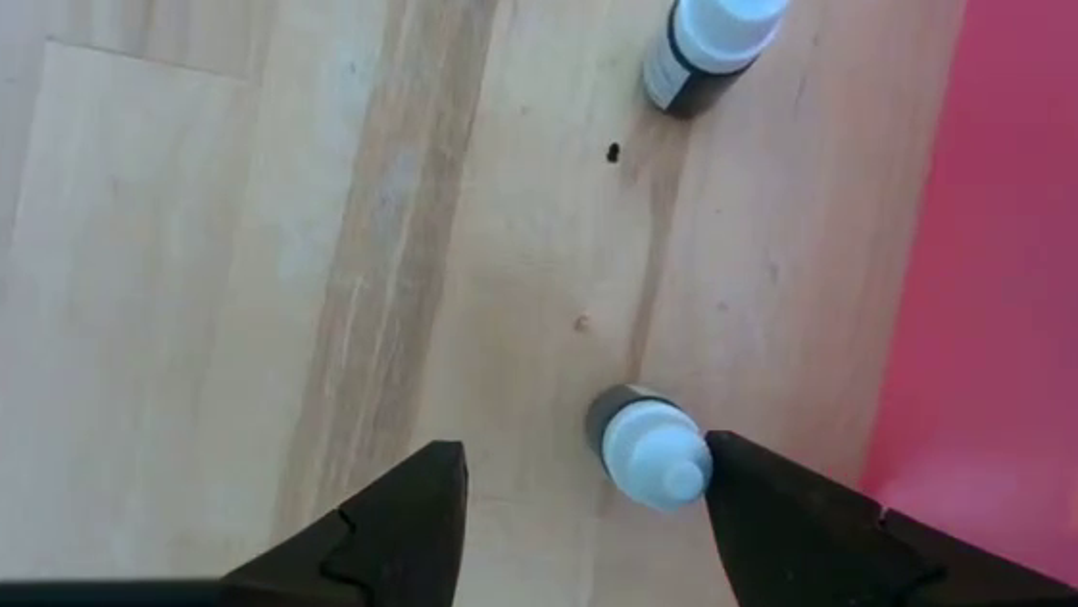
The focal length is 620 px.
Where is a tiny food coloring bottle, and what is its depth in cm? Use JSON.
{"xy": [650, 452], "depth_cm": 10.4}
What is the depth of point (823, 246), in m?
0.138
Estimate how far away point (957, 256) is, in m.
0.138
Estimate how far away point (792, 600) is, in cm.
7.8
